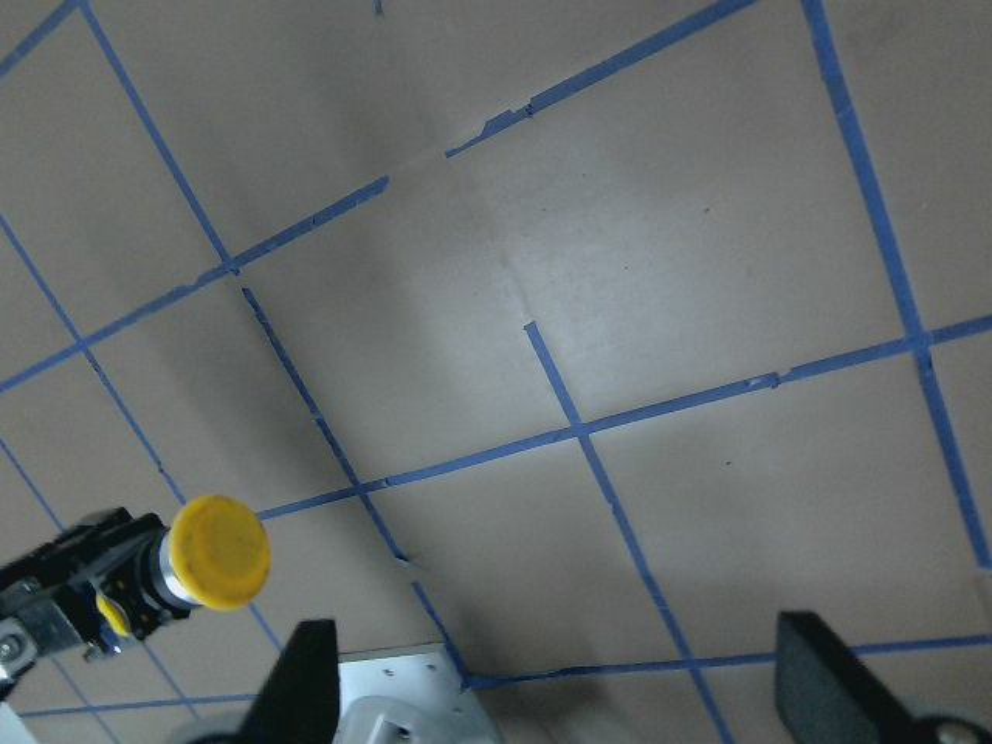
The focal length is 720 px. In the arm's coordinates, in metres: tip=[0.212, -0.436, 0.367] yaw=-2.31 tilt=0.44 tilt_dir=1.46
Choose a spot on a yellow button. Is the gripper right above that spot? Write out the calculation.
Yellow button: at (219, 541)
Spot straight below the gripper: (713, 267)
Error right in the image: about -0.196 m
Error up in the image: about -0.084 m
Image right, in the arm's axes = (cos(yaw), sin(yaw)) = (cos(-2.31), sin(-2.31)) = (-0.674, -0.739)
Image up, in the arm's axes = (-sin(yaw), cos(yaw)) = (0.739, -0.674)
Move = error right * image right + error up * image up = -0.196 * (-0.674, -0.739) + (-0.084) * (0.739, -0.674) = (0.070, 0.201) m
New position = tip + move = (0.212, -0.436) + (0.070, 0.201) = (0.282, -0.235) m
Length of the move = sqrt(0.070^2 + 0.201^2) = 0.213 m
Lined up (within 0.02 m)? 0.213 >= 0.02, so no
